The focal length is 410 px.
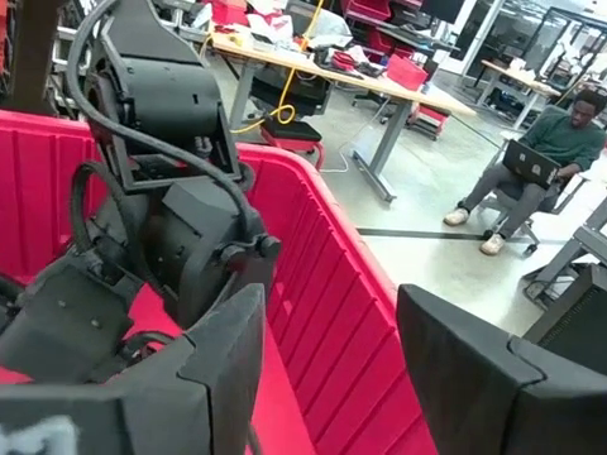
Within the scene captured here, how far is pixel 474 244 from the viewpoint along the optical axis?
2.84 metres

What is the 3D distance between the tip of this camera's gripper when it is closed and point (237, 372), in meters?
0.04

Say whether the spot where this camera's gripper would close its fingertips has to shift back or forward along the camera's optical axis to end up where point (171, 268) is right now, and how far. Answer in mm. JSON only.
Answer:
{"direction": "forward", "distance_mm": 100}

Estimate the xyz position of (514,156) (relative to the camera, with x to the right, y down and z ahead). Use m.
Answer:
(1.361, -0.463, 2.694)

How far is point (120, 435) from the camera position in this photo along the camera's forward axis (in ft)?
0.12

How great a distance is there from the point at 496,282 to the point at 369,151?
59.30 inches

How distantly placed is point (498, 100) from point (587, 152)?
308.9 centimetres

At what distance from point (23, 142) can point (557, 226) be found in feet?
12.89

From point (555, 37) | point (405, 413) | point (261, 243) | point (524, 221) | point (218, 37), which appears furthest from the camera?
point (555, 37)

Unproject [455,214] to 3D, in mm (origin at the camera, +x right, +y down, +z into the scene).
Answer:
(1076, -93, 2940)

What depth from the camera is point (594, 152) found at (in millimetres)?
2613

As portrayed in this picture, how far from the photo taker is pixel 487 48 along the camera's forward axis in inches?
206.68

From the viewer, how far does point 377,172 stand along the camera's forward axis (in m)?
3.03

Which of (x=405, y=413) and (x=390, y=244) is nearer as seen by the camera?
(x=405, y=413)

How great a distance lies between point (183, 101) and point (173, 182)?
5.0cm

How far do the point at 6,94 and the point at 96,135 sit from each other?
37.7 cm

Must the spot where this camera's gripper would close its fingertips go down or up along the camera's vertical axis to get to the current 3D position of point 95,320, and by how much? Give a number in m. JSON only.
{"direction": "down", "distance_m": 0.032}

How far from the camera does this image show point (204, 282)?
20.5 cm

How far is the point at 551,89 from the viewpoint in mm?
4905

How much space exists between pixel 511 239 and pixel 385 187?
1.03 metres

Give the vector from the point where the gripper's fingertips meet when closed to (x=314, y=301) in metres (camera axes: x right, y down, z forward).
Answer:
(0.004, 0.059, 0.322)

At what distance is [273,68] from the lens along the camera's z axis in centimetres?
257.1

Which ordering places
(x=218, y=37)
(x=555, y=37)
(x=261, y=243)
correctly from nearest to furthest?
(x=261, y=243)
(x=218, y=37)
(x=555, y=37)

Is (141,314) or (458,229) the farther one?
(458,229)

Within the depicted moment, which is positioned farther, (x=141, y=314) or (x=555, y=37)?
(x=555, y=37)

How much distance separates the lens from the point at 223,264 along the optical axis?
209 millimetres

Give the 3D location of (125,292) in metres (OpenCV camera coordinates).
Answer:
(-0.111, 0.041, 0.250)
